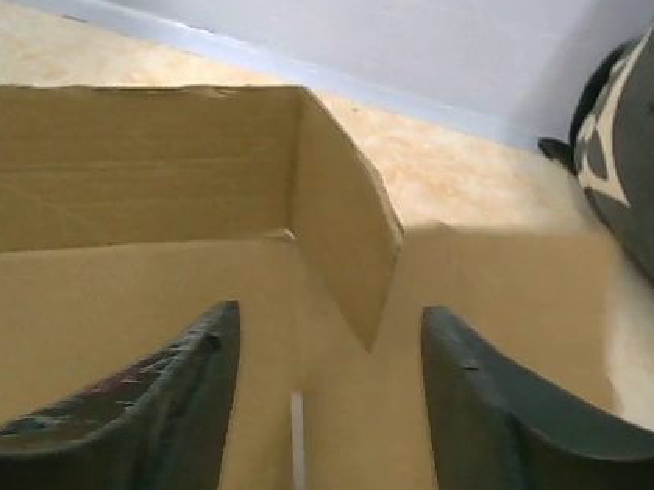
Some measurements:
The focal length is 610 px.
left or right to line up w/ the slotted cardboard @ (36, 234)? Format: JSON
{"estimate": "left"}
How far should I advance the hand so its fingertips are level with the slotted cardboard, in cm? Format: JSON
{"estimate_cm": 4.9}
